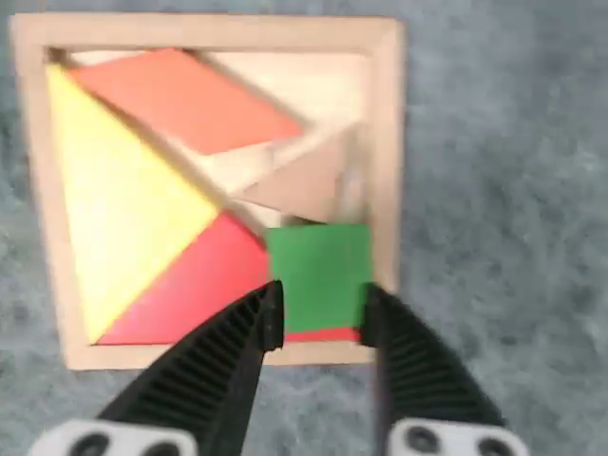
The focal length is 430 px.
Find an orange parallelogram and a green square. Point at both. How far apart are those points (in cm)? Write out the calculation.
Orange parallelogram: pixel (185, 101), depth ≈ 14.2 cm
Green square: pixel (317, 272), depth ≈ 14.0 cm
Offset across the image ≈ 7.1 cm
Depth offset = 14.2 - 14.0 = 0.2 cm
Straight-line distance = √(offset across the image² + depth offset²) = √(7.1² + 0.2²) = 7.1 cm
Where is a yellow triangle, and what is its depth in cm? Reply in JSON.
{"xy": [114, 200], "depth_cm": 14.5}
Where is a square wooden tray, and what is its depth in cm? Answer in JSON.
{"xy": [385, 143], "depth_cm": 15.1}
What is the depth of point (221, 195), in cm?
15.2
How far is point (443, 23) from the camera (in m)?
0.146
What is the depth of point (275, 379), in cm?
17.0
